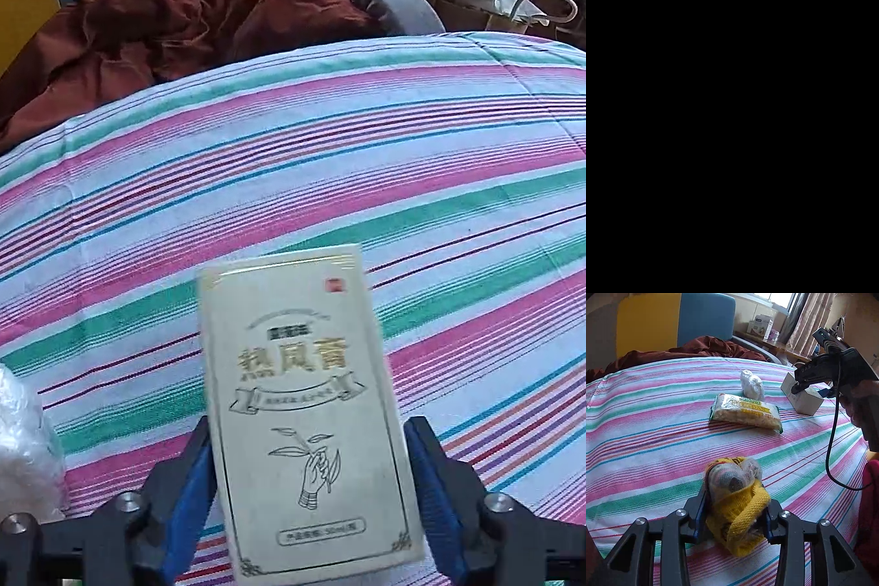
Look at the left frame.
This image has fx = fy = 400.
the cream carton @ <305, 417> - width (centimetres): 5.1
